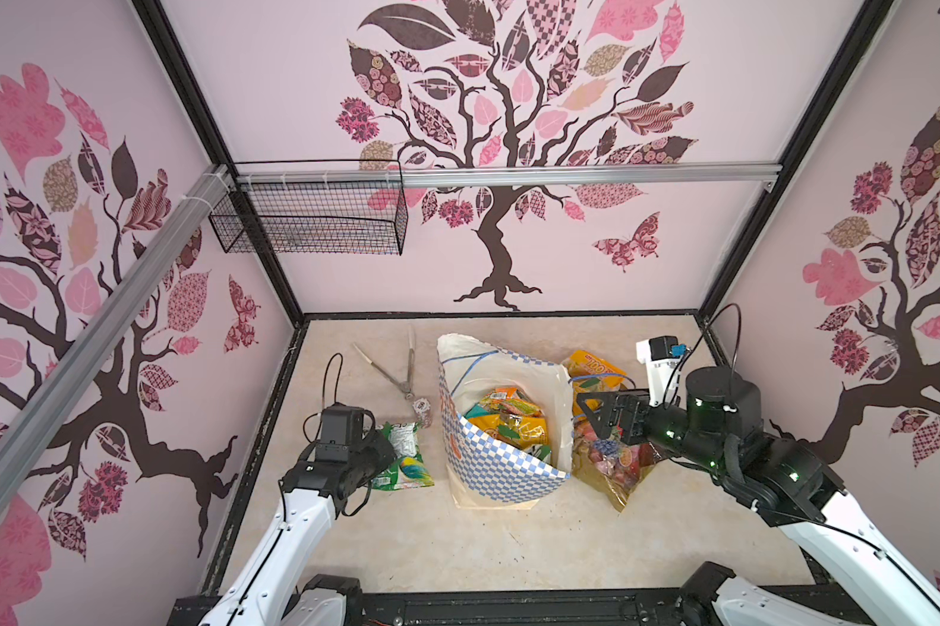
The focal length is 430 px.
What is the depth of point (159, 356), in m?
0.758
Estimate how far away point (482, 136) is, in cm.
89.8
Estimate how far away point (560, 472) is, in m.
0.699
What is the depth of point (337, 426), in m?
0.637
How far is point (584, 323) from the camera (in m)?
1.228
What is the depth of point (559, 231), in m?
1.091
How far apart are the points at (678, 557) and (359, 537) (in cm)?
62.5
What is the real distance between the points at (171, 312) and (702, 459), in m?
0.893
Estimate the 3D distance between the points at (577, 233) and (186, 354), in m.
0.904
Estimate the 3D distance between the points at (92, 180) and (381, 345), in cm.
66.7
